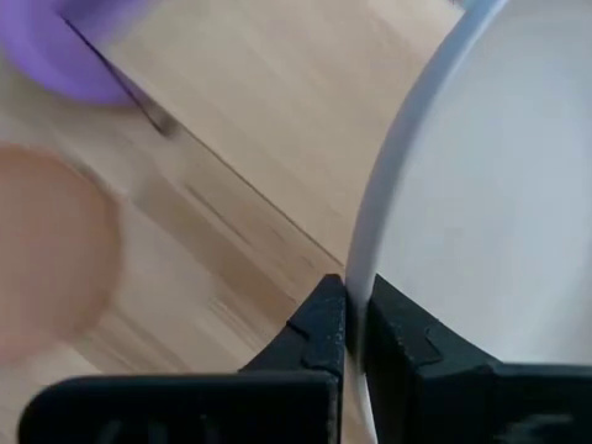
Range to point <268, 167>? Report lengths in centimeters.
About 25.8 cm.
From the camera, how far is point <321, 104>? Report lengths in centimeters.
Approximately 26.5 cm.
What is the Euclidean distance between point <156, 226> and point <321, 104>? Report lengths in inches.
8.4 in
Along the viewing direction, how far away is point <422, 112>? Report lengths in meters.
0.087 m, roughly.
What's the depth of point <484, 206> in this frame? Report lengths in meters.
About 0.140 m.
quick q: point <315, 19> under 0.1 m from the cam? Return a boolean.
false
